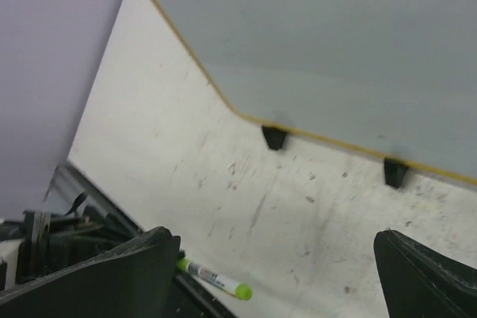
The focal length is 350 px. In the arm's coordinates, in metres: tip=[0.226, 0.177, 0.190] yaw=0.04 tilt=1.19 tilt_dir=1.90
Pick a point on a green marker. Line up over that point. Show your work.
Green marker: pixel (200, 271)
Where the gripper would land: (403, 252)
Error right in the image: about -0.129 m
Error up in the image: about -0.016 m
Image right, in the arm's axes = (cos(yaw), sin(yaw)) = (cos(0.04), sin(0.04)) = (0.999, 0.040)
Image up, in the arm's axes = (-sin(yaw), cos(yaw)) = (-0.040, 0.999)
Move = error right * image right + error up * image up = -0.129 * (0.999, 0.040) + (-0.016) * (-0.040, 0.999) = (-0.128, -0.021) m
New position = tip + move = (0.226, 0.177) + (-0.128, -0.021) = (0.098, 0.156) m
Distance to move = sqrt((-0.128)^2 + (-0.021)^2) = 0.130 m
Lined up already (within 0.02 m)? 0.130 >= 0.02, so no
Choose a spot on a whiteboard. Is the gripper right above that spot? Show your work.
Whiteboard: pixel (395, 77)
Where the gripper would land: (403, 252)
Error right in the image: about 0.035 m, ignoring height (the point only appears left of the landing spot because of the viewpoint)
Error up in the image: about 0.101 m
Image right, in the arm's axes = (cos(yaw), sin(yaw)) = (cos(0.04), sin(0.04)) = (0.999, 0.040)
Image up, in the arm's axes = (-sin(yaw), cos(yaw)) = (-0.040, 0.999)
Move = error right * image right + error up * image up = 0.035 * (0.999, 0.040) + 0.101 * (-0.040, 0.999) = (0.031, 0.102) m
New position = tip + move = (0.226, 0.177) + (0.031, 0.102) = (0.257, 0.279) m
Distance to move = sqrt(0.031^2 + 0.102^2) = 0.107 m
Lined up (within 0.02 m)? 0.107 >= 0.02, so no
